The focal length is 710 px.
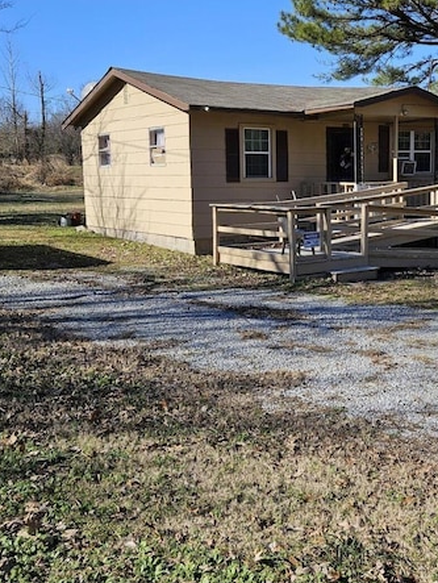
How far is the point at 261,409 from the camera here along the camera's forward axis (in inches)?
201

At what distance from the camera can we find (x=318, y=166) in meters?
15.2

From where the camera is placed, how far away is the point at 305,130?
14941 millimetres

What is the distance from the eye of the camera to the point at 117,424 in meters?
4.87

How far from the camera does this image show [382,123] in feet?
50.4

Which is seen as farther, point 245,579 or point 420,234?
point 420,234

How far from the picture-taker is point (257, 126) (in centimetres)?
1429

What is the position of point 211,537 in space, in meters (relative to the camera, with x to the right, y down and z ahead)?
(-0.03, 1.13, 3.34)

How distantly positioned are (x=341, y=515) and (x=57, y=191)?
35.2 meters

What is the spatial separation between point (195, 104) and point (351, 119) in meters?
3.92

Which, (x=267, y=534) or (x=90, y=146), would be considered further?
(x=90, y=146)

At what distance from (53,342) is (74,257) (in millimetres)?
7084

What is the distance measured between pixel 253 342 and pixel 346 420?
2.43m

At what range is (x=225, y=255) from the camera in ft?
41.1

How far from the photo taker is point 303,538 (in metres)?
3.29

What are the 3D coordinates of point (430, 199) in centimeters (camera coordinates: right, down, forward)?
(472, -206, 1549)

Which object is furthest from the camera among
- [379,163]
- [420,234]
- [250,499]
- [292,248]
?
[379,163]

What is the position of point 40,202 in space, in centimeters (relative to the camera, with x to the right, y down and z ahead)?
(-730, -371, 3029)

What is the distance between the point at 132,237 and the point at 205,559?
1377cm

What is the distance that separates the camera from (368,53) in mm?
22618

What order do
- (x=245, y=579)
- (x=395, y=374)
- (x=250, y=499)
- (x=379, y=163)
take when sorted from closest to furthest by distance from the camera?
(x=245, y=579)
(x=250, y=499)
(x=395, y=374)
(x=379, y=163)

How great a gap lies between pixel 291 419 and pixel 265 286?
5828 millimetres

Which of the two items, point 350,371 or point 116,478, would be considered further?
point 350,371
